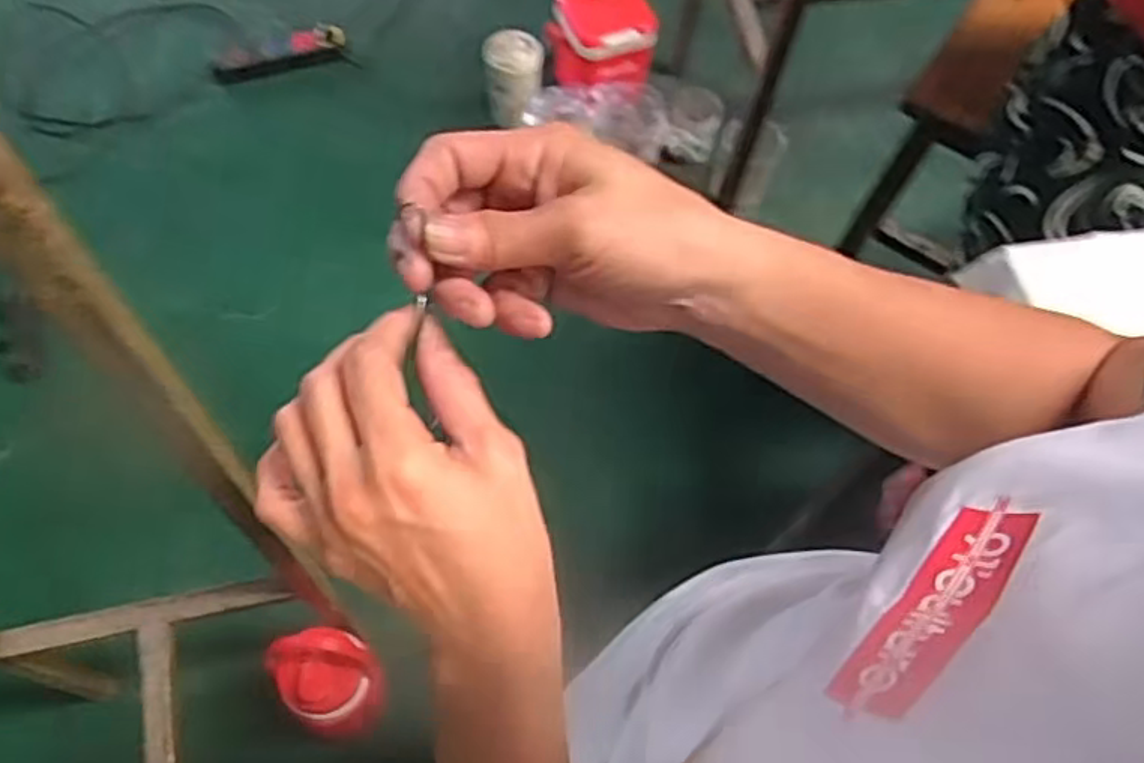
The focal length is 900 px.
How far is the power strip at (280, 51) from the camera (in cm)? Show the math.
Opposite edges: (211, 69), (346, 39)
Actual span: about 27.3 cm
Apparent span = sqrt((346 - 211)^2 + (69 - 39)^2) = 138 px
Distance from the camera = focal length * actual span / apparent span = 900 * 27.3 / 138 = 178.0 cm
